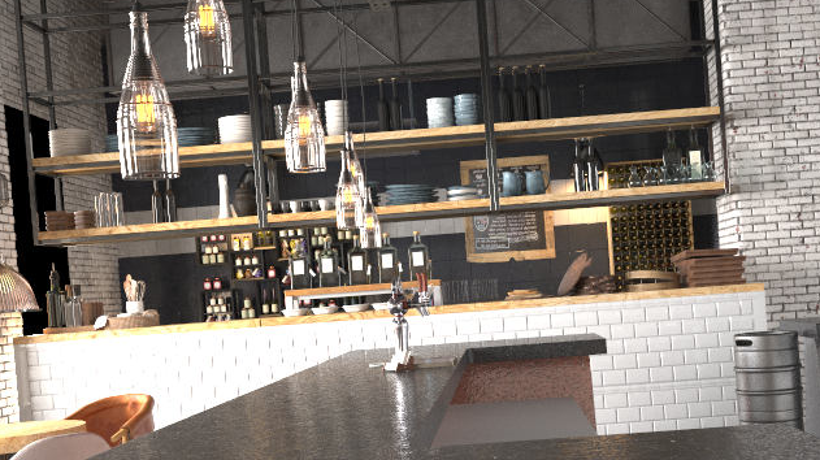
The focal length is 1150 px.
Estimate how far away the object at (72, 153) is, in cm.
969.7
